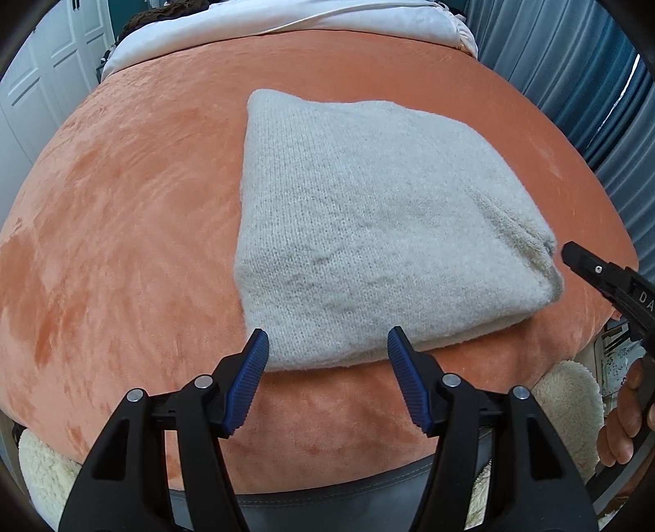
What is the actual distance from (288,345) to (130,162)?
1.058ft

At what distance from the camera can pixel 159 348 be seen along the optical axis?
15.0 cm

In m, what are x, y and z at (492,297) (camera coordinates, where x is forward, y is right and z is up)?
(0.145, 0.113, -0.021)

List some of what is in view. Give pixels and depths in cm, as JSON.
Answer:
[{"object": "bed", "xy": [122, 205], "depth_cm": 20.7}]

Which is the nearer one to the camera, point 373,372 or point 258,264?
point 258,264

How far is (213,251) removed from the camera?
0.636 ft

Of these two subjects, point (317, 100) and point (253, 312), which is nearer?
point (253, 312)

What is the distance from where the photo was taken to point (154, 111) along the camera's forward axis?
0.30 meters

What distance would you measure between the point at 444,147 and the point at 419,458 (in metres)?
0.26

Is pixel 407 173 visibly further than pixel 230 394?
Yes

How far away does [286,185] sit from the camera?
5.90 inches

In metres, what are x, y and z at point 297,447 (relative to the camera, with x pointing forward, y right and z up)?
(0.134, -0.020, -0.120)

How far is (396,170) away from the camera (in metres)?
0.17

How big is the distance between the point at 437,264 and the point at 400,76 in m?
0.51

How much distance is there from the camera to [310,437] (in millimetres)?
138

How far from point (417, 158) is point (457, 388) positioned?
0.560 feet

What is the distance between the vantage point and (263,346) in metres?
0.11

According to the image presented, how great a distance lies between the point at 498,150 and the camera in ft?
1.07
